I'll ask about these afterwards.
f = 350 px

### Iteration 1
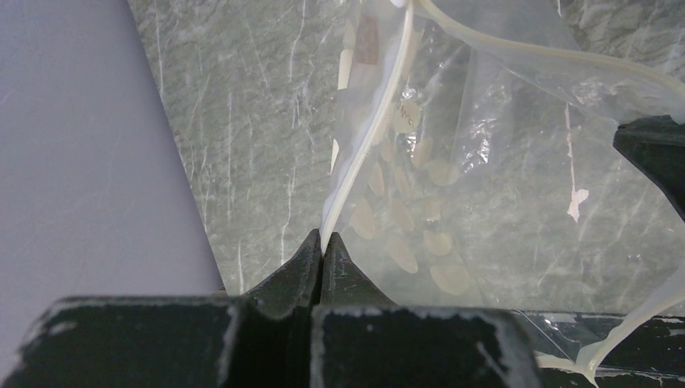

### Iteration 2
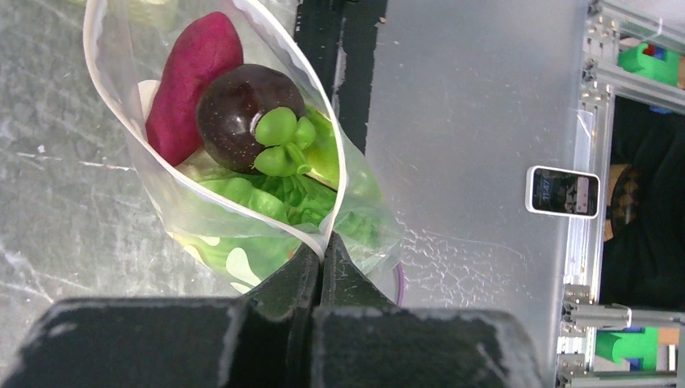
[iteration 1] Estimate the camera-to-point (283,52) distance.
41.1 cm
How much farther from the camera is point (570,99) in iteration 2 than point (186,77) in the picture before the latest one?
12.2 cm
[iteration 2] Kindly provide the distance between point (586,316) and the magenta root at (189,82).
68.3 cm
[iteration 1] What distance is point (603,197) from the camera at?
32.4 cm
